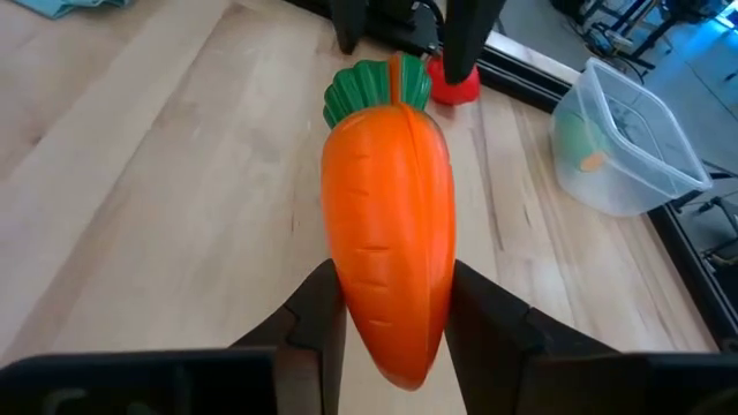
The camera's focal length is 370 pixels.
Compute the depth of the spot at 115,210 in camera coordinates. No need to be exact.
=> 0.21 m.
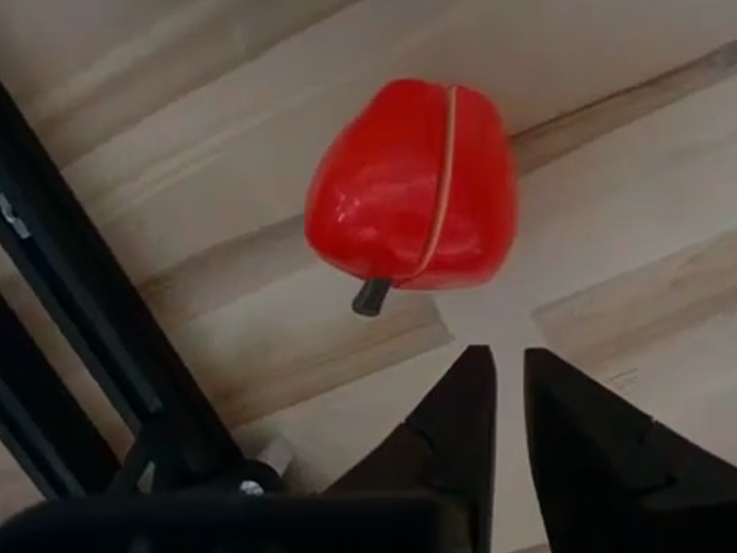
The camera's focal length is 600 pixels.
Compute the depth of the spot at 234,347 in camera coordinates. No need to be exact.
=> 0.23 m.
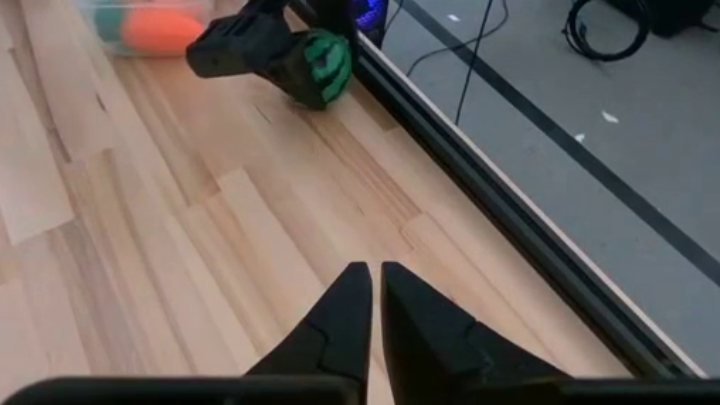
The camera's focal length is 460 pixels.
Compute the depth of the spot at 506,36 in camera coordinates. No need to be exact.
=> 1.86 m.
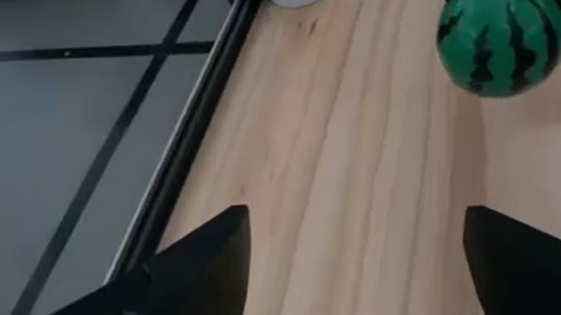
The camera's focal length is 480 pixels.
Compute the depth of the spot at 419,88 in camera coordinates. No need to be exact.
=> 0.44 m.
